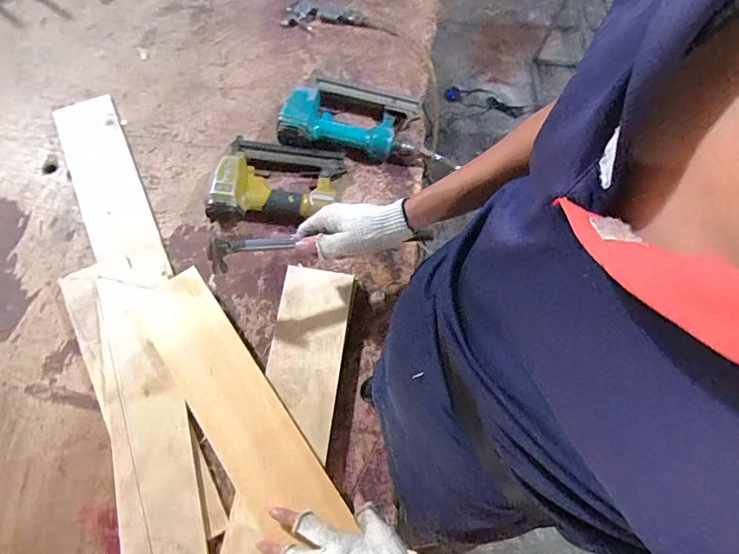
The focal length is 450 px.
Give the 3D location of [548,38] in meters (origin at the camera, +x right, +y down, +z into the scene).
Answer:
(0.631, -0.853, 1.675)

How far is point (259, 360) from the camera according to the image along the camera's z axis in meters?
0.62

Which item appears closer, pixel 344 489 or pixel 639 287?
pixel 639 287

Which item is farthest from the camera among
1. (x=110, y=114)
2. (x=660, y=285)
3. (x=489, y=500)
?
(x=110, y=114)

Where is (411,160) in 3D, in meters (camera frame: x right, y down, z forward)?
(0.066, -0.189, 0.740)

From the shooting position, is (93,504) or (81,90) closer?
(93,504)

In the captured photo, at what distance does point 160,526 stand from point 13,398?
266mm

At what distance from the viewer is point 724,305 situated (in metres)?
0.16

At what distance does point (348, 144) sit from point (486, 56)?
1.20 m

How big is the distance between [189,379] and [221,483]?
136 mm

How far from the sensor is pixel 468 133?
161.4cm

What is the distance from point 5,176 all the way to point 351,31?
0.65 metres

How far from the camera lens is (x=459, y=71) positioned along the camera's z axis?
1.62 meters

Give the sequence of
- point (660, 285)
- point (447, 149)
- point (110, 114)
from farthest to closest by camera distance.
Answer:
point (447, 149) > point (110, 114) > point (660, 285)

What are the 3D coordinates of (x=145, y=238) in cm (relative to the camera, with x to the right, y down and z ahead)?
(-34.1, -5.8, 65.0)

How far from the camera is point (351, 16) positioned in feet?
2.71

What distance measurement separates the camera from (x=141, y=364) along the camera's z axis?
0.56 meters

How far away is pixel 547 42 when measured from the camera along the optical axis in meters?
1.69

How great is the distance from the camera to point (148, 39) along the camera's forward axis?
80.5cm

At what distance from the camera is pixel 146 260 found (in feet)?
2.05

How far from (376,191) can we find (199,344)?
1.186ft

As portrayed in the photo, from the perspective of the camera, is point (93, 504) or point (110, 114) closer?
point (93, 504)

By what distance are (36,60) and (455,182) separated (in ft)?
2.67
